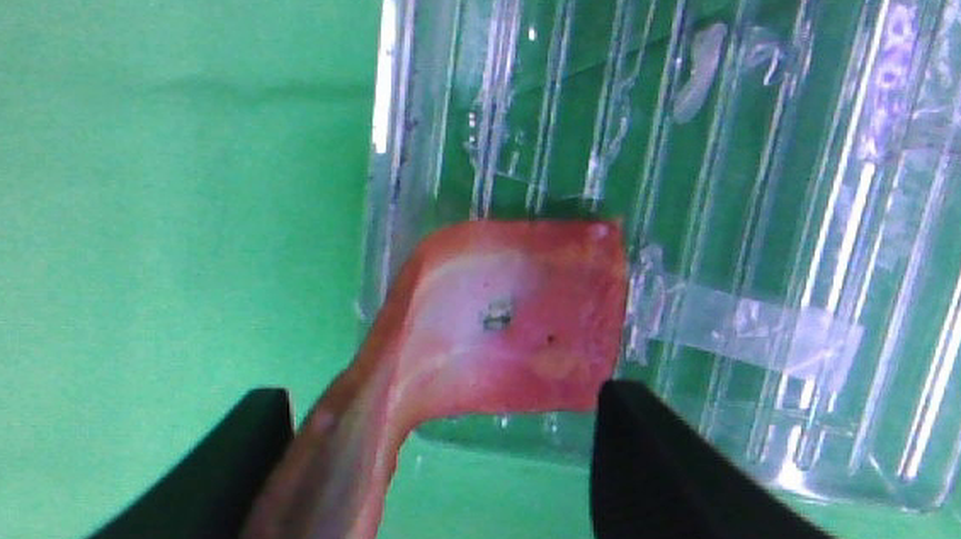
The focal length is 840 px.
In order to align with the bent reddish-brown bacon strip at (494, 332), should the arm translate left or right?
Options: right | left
right
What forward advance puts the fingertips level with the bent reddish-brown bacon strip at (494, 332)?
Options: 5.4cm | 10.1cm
5.4cm
